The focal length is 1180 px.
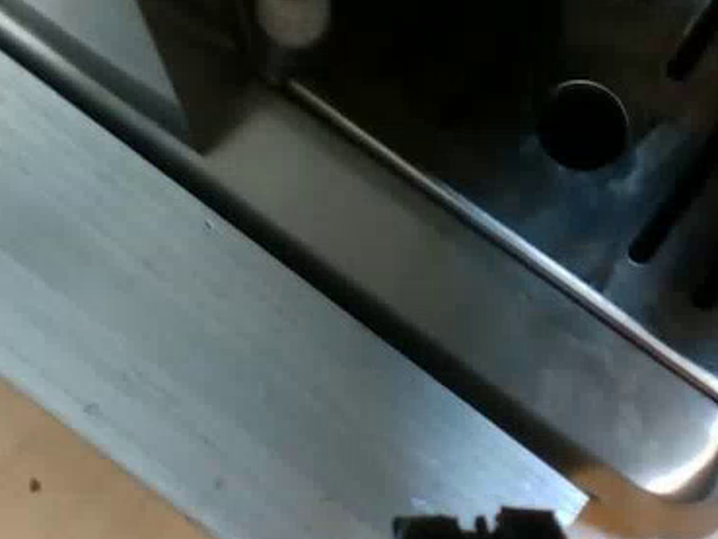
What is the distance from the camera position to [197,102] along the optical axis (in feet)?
0.73

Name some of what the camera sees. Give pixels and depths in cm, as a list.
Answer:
- brushed metal rail (123,331): 23.1 cm

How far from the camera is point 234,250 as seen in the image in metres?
0.23

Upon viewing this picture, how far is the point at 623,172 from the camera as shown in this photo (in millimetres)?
235

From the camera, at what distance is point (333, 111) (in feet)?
0.78

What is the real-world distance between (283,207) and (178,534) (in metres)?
0.09

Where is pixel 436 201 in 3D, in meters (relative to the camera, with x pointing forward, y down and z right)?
(0.234, -0.014, 0.015)

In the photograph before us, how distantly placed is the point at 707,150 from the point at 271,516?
0.11m

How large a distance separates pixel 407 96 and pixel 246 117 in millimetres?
32

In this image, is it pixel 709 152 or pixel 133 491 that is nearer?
pixel 709 152

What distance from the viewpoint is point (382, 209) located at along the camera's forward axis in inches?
9.23

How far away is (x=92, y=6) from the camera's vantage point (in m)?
0.24

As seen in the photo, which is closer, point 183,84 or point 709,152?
point 183,84

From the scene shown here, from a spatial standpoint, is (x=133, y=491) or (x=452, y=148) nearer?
(x=452, y=148)

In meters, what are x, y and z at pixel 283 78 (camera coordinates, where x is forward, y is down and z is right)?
(0.235, -0.037, -0.015)

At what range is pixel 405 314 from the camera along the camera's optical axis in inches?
9.14

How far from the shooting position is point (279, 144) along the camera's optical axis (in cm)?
23.7

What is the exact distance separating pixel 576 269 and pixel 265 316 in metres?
0.06
